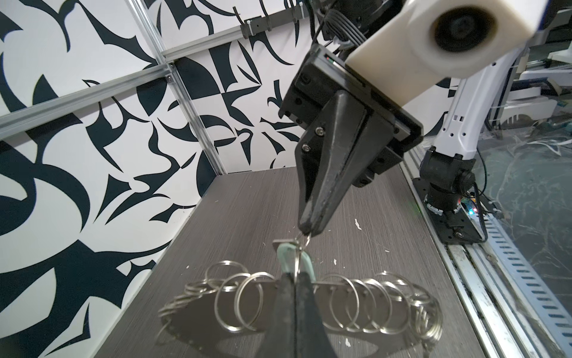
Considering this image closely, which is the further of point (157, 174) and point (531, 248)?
point (157, 174)

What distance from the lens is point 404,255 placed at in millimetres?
419

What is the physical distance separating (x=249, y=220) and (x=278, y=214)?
0.091 m

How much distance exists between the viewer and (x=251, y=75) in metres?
0.685

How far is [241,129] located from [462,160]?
69.4cm

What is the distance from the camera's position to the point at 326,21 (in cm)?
16.9

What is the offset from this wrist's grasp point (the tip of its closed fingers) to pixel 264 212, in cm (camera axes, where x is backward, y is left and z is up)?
(-52.8, 8.7, -6.9)

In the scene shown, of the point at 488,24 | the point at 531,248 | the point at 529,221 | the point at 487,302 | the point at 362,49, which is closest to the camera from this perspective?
the point at 488,24

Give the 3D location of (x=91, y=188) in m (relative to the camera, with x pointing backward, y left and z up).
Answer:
(-0.474, 0.480, -0.039)

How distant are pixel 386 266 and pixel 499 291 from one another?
17.1 centimetres

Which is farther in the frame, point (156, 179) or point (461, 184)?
point (156, 179)

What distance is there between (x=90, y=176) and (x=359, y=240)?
2.143 feet

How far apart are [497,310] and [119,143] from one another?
34.65 inches

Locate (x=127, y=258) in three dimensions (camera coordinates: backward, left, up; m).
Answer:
(-0.529, 0.439, -0.216)

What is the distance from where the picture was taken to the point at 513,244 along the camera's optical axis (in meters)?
0.384

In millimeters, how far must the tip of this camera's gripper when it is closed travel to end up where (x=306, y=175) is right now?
66

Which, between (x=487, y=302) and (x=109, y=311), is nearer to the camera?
(x=487, y=302)

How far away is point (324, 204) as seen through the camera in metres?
0.107

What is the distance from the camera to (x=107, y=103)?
1.709ft

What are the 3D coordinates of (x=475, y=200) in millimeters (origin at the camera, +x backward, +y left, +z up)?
(-478, -435, -65)

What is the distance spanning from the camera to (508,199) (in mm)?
455

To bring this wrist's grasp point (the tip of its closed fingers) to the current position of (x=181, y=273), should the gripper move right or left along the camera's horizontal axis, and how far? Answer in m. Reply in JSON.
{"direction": "left", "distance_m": 0.292}

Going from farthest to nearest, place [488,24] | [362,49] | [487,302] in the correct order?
[487,302]
[362,49]
[488,24]

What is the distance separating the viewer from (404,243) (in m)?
0.439

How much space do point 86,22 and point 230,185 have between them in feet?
1.838

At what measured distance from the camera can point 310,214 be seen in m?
0.106

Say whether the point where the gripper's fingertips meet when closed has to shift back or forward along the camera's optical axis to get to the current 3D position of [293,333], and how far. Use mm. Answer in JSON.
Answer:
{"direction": "back", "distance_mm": 32}
